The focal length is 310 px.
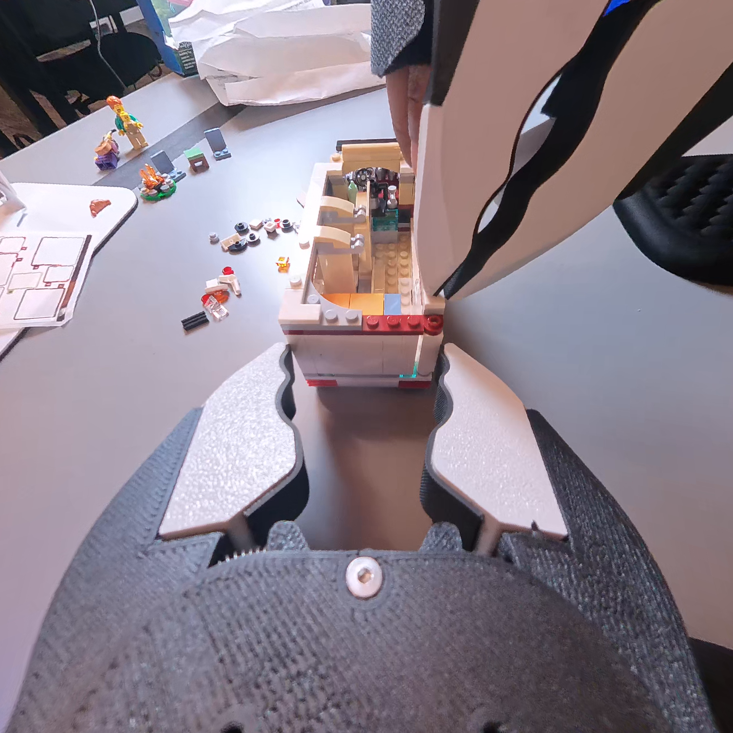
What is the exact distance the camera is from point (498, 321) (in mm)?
195

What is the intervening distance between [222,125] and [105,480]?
395 millimetres

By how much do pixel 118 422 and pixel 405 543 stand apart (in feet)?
0.554

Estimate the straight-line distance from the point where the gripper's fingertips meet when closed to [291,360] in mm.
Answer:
38

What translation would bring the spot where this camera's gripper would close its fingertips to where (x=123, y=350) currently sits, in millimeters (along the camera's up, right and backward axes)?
(1, -158, -56)

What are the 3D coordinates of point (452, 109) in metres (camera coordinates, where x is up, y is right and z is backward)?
(0.063, 0.021, -0.076)

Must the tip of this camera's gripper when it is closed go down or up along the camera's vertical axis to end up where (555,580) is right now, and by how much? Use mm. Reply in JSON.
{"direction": "down", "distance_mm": 46}

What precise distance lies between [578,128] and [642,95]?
0.013 m

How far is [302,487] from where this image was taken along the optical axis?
0.076 meters

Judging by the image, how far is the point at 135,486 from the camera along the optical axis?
0.067m

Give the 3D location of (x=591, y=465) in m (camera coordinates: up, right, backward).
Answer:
(-0.048, 0.109, -0.148)

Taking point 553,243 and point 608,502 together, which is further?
point 553,243

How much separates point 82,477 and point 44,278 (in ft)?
0.553

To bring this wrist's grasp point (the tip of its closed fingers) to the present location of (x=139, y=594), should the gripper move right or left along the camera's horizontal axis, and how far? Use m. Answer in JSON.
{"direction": "left", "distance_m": 0.037}

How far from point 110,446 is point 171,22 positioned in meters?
0.399

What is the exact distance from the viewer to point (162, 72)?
1571mm

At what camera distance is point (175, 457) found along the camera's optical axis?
0.074 meters

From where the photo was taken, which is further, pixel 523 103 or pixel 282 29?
pixel 282 29

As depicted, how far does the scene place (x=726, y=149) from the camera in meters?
0.274

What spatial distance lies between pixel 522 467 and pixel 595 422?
0.389ft

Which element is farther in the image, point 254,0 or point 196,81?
point 196,81

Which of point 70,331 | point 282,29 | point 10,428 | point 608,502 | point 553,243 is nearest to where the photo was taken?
point 608,502

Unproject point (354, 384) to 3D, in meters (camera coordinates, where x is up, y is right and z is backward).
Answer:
(-0.009, -0.006, -0.161)

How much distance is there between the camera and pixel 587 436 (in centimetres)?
15.6

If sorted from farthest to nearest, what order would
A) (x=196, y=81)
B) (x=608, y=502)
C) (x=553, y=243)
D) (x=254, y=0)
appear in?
(x=196, y=81), (x=254, y=0), (x=553, y=243), (x=608, y=502)

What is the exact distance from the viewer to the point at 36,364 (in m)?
0.198

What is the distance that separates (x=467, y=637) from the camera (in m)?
0.043
